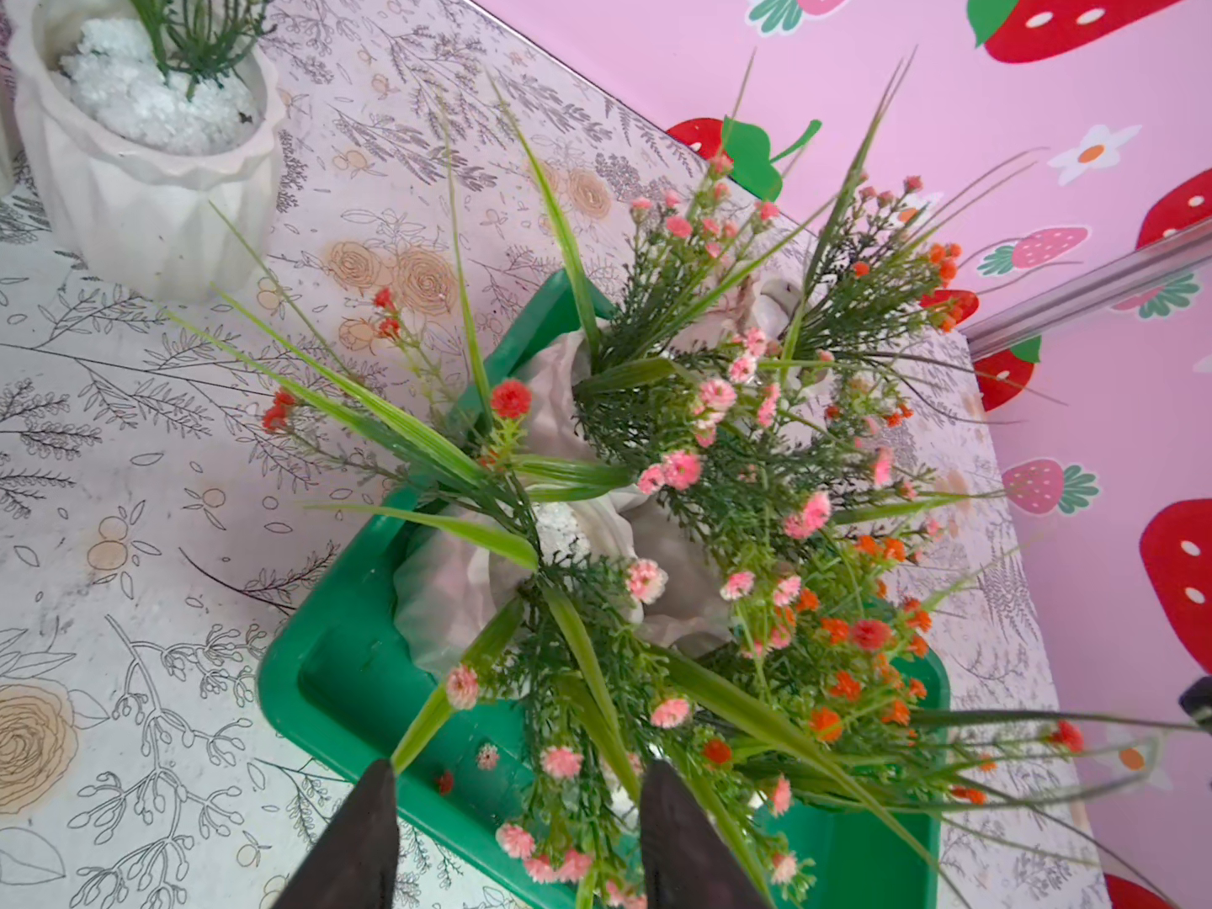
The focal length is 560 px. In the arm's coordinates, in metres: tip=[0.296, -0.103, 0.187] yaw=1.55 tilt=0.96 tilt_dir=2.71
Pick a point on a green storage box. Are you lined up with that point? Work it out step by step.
Green storage box: at (346, 691)
Where the gripper would land if lowered vertically: (408, 753)
Error right in the image ≈ 0.010 m (measured in the arm's xy plane; from this camera angle, the point appears left of the landing spot)
Error up in the image ≈ 0.015 m
Image right, in the arm's axes = (cos(yaw), sin(yaw)) = (cos(1.55), sin(1.55)) = (0.021, 1.000)
Image up, in the arm's axes = (-sin(yaw), cos(yaw)) = (-1.000, 0.021)
Move = error right × image right + error up × image up = 0.010 × (0.021, 1.000) + 0.015 × (-1.000, 0.021) = (-0.015, 0.010) m
Target = tip + move = (0.296, -0.103) + (-0.015, 0.010) = (0.281, -0.093) m
Distance to move = √((-0.015)² + 0.010²) = 0.018 m
Lined up (within 0.02 m)? 0.018 < 0.02, so yes
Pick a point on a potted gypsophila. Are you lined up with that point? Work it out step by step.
Potted gypsophila: at (149, 109)
Where the gripper would land if lowered vertically: (408, 753)
Error right in the image ≈ -0.101 m
Error up in the image ≈ 0.206 m
Image right, in the arm's axes = (cos(yaw), sin(yaw)) = (cos(1.55), sin(1.55)) = (0.021, 1.000)
Image up, in the arm's axes = (-sin(yaw), cos(yaw)) = (-1.000, 0.021)
Move = error right × image right + error up × image up = -0.101 × (0.021, 1.000) + 0.206 × (-1.000, 0.021) = (-0.208, -0.097) m
Target = tip + move = (0.296, -0.103) + (-0.208, -0.097) = (0.088, -0.200) m
Distance to move = √((-0.208)² + (-0.097)²) = 0.230 m
Lined up (within 0.02 m)? 0.230 ≥ 0.02, so no
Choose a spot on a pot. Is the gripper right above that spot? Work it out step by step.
Pot: at (133, 200)
Where the gripper would land if lowered vertically: (408, 753)
Error right in the image ≈ -0.097 m
Error up in the image ≈ 0.165 m
Image right, in the arm's axes = (cos(yaw), sin(yaw)) = (cos(1.55), sin(1.55)) = (0.021, 1.000)
Image up, in the arm's axes = (-sin(yaw), cos(yaw)) = (-1.000, 0.021)
Move = error right × image right + error up × image up = -0.097 × (0.021, 1.000) + 0.165 × (-1.000, 0.021) = (-0.167, -0.094) m
Target = tip + move = (0.296, -0.103) + (-0.167, -0.094) = (0.129, -0.197) m
Distance to move = √((-0.167)² + (-0.094)²) = 0.192 m
Lined up (within 0.02 m)? 0.192 ≥ 0.02, so no
